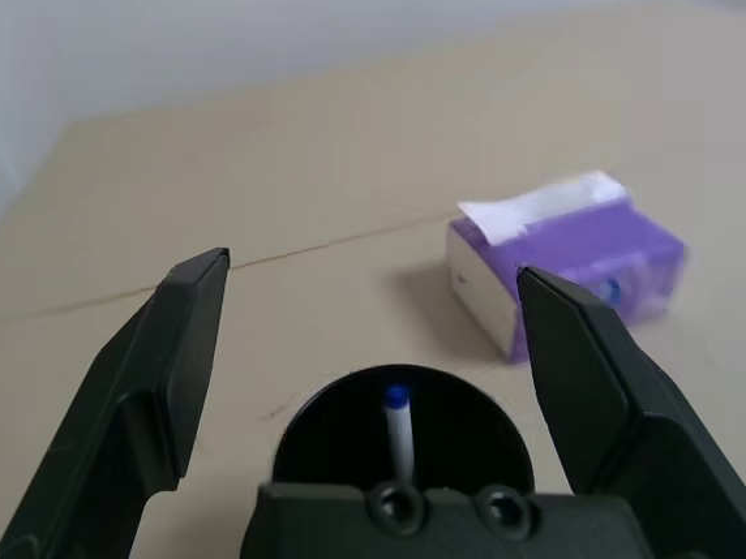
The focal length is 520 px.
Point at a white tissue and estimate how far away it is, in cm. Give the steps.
Location: (501, 220)
Opposite edges: (476, 224), (625, 189)
Apparent span = sqrt((625 - 476)^2 + (224 - 189)^2) = 153 px
Real span ≈ 10.8 cm
Distance = focal length * real span / apparent span = 520 * 10.8 / 153 = 36.7 cm
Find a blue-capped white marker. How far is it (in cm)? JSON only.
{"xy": [397, 399], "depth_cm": 18.0}
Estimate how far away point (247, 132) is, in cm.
72.0
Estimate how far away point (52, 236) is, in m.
0.555
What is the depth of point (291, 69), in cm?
99.2
